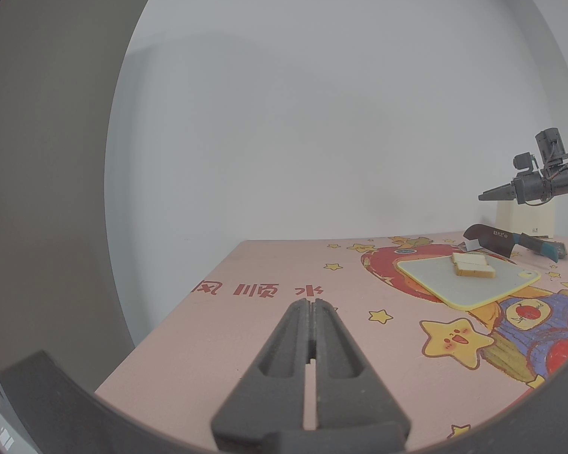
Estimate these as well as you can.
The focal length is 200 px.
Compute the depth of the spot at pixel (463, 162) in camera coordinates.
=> The depth is 565mm.
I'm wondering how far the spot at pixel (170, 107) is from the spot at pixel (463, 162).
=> ~1131mm
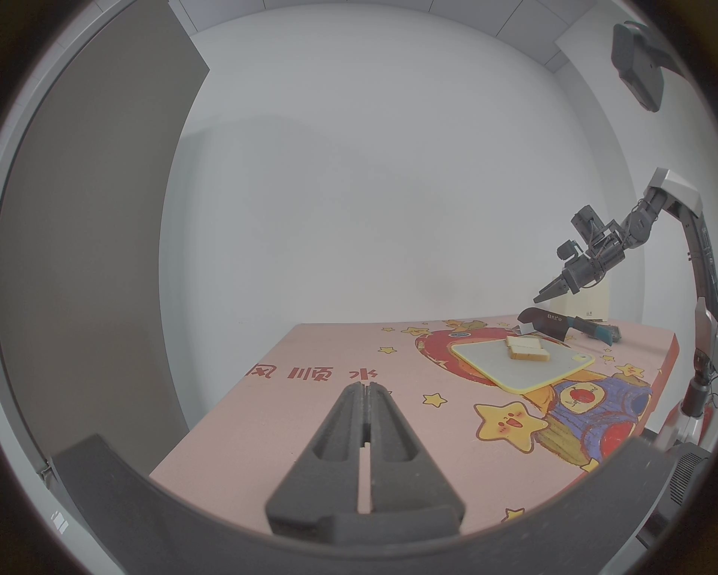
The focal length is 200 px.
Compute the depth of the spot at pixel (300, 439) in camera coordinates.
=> The depth is 150mm.
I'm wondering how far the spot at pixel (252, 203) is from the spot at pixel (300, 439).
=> ~666mm
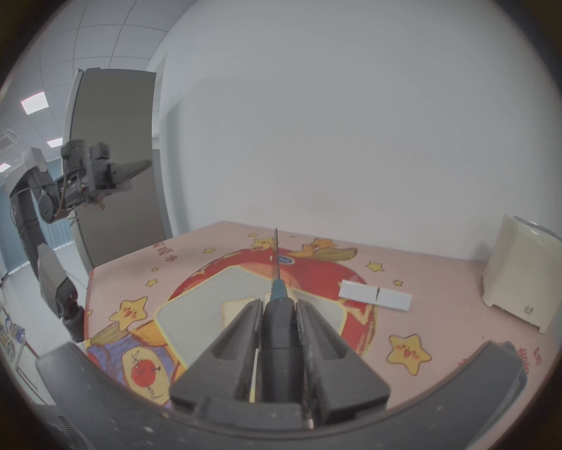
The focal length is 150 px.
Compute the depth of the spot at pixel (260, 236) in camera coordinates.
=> The depth is 505mm.
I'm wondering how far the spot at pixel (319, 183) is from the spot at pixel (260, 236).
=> ~253mm
